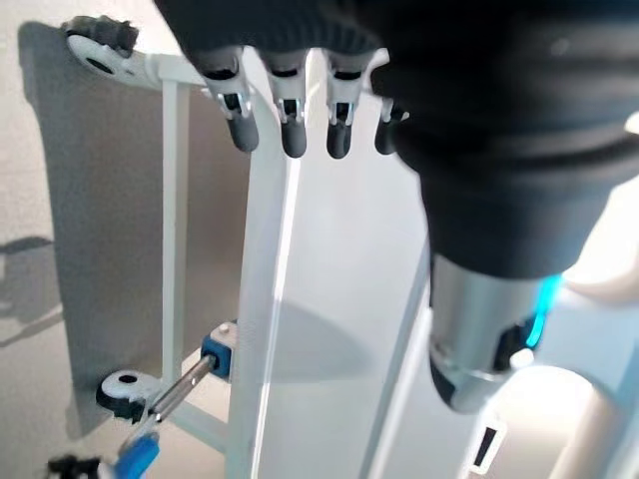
<question>Please tell me the depth of pixel (78,413) as seen from the camera. Report lengths in cm.</question>
<answer>59.9 cm</answer>
<question>Please tell me the depth of pixel (68,162) as seen from the camera. Report lengths in cm.</question>
<answer>48.2 cm</answer>
<question>Please tell me the depth of pixel (6,441) as seen from the camera. Report lengths in cm.</question>
<answer>51.2 cm</answer>
<question>Please tell me the depth of pixel (313,47) as seen from the camera. Report lengths in cm.</question>
<answer>7.3 cm</answer>
